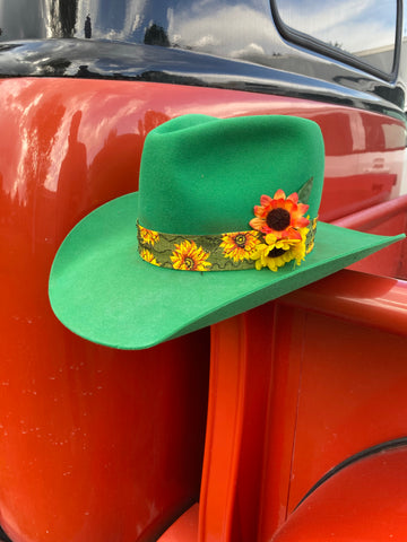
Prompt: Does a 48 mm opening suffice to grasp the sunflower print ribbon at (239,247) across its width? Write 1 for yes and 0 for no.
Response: 1

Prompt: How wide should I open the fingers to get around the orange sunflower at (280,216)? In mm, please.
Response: 55 mm

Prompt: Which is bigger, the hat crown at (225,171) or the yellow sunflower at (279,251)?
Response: the hat crown

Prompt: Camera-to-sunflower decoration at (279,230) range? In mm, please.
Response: 745 mm

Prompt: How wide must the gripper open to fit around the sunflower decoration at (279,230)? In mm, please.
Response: 57 mm

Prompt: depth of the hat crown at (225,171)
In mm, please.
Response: 772 mm

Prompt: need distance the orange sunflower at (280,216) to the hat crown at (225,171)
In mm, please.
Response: 77 mm

